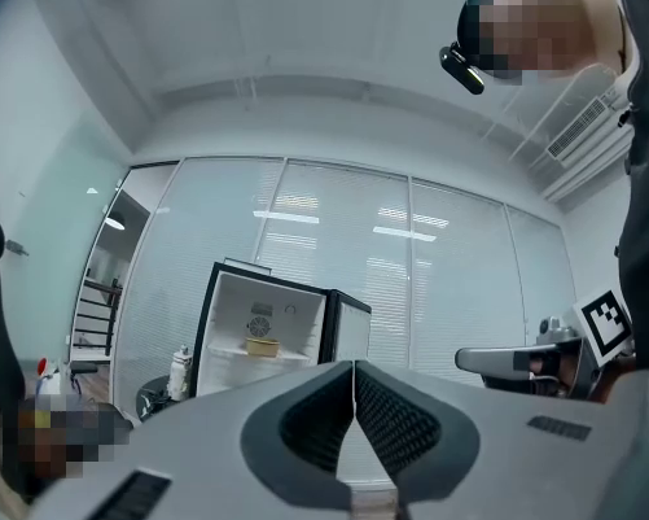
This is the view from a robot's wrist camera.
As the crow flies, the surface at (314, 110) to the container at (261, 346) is 2325 mm.
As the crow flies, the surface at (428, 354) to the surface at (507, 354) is 1200 mm.
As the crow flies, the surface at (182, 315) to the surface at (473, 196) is 2626 mm.
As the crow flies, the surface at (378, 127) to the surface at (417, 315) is 1888 mm.
